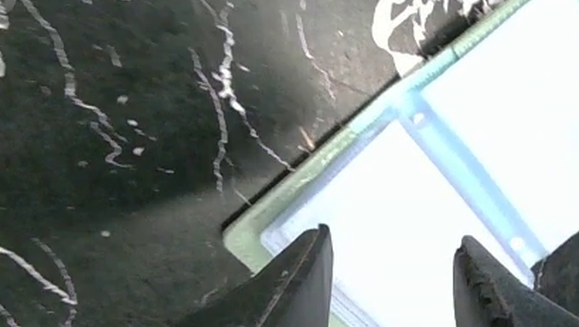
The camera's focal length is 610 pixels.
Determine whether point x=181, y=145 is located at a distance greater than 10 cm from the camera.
Yes.
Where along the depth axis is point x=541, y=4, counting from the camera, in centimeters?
That's 19.4 cm.
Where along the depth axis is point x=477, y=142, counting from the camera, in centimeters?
Looks like 20.9 cm.
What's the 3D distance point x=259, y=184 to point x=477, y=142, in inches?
About 3.0 in apart.
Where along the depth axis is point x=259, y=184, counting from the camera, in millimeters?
I'd say 212 mm.
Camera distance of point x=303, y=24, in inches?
I'd estimate 7.7 in.
